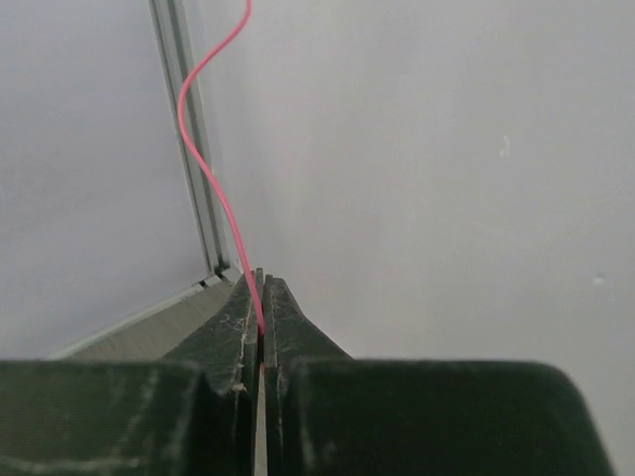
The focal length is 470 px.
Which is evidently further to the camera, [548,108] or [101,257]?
[101,257]

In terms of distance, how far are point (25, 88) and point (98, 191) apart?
0.475ft

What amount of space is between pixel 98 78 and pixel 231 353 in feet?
1.734

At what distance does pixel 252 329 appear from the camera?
0.098 m

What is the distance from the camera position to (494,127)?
289mm

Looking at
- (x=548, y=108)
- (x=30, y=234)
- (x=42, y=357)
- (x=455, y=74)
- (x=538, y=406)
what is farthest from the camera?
(x=42, y=357)

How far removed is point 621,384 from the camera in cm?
29.0

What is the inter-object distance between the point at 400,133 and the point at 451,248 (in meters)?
0.091

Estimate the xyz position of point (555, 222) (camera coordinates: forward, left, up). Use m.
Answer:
(0.283, -0.135, 0.009)

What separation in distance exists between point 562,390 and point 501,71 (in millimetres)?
272

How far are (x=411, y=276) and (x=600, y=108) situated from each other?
0.192 meters

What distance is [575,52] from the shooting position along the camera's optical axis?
24.1 centimetres

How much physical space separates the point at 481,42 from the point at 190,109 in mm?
401

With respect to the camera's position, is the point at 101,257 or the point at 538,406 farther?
the point at 101,257

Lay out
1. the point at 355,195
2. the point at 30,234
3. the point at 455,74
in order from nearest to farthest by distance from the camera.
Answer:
the point at 455,74 < the point at 355,195 < the point at 30,234

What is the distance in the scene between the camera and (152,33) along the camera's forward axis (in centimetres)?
52.8

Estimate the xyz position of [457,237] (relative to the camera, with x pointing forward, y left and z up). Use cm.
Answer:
(34.4, -9.8, 0.0)

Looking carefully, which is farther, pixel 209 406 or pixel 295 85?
pixel 295 85

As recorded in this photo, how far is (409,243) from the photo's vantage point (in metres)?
0.385

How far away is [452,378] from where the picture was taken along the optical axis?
0.035 meters

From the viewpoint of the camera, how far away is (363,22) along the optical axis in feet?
1.095

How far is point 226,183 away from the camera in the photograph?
610 millimetres

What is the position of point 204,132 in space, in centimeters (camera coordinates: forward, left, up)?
(59.9, 14.7, 13.8)
